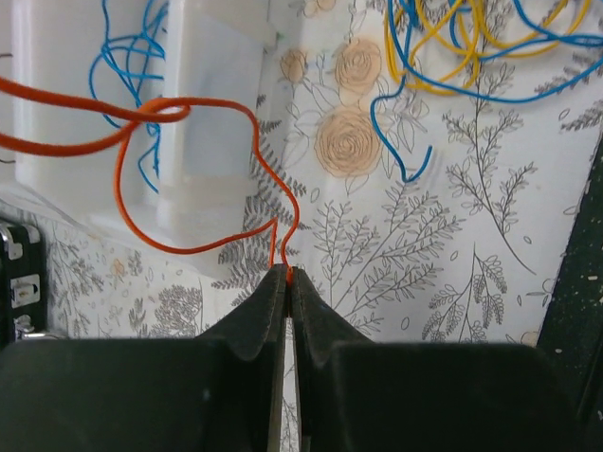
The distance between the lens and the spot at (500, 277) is 0.185 m.
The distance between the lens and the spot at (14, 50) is 0.207 m.
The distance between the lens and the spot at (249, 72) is 0.216 m.
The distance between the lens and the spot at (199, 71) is 0.170 m.
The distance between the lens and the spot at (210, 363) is 0.032 m.
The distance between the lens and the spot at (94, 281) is 0.330 m.
